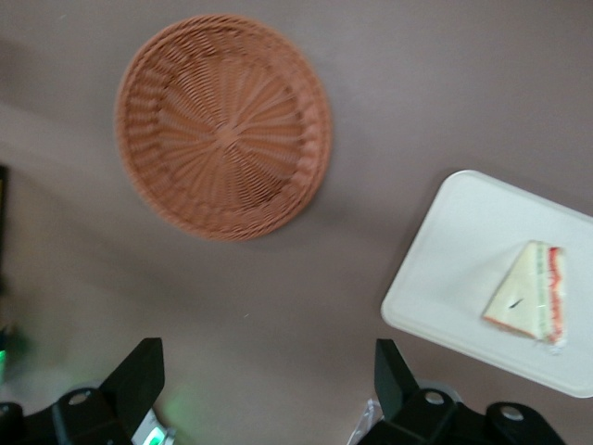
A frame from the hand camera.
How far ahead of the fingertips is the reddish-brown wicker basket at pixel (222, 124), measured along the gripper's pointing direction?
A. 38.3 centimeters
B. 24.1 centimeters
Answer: A
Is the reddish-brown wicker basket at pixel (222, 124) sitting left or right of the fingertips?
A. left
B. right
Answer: A
